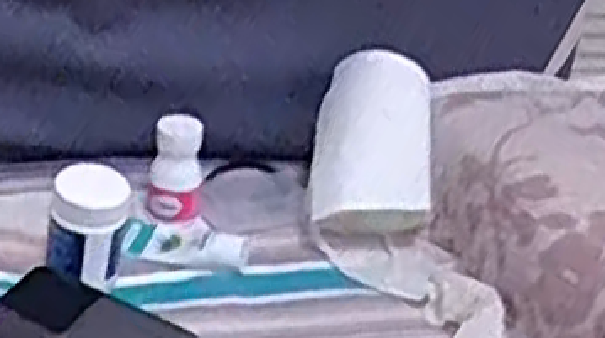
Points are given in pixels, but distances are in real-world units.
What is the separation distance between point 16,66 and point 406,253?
34.9 centimetres

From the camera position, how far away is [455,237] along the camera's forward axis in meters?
0.891

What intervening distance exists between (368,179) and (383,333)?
13.5 cm

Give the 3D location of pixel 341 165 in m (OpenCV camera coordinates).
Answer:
(0.031, -0.003, 0.906)

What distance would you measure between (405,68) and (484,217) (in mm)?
174

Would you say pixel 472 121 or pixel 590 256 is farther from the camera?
pixel 472 121

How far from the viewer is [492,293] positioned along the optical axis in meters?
0.807

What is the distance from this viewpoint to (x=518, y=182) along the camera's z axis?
873 mm

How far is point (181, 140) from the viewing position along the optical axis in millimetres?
927

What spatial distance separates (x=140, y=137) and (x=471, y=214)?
0.275 metres

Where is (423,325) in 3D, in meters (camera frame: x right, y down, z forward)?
(0.090, 0.117, 0.838)

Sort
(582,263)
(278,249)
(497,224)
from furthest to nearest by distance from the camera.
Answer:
(278,249) > (497,224) > (582,263)

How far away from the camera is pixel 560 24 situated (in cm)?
123.5

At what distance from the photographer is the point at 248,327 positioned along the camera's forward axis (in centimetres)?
79.6

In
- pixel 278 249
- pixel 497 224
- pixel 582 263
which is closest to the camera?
pixel 582 263

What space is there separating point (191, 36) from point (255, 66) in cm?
11.1

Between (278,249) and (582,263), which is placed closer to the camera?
(582,263)

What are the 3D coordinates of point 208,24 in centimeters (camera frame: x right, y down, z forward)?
(-7.9, -12.1, 95.3)

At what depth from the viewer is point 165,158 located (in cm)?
92.9

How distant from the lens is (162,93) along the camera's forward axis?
36.12 inches

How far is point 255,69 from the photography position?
3.428 feet

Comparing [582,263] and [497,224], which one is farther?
[497,224]

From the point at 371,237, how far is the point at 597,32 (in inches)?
15.47
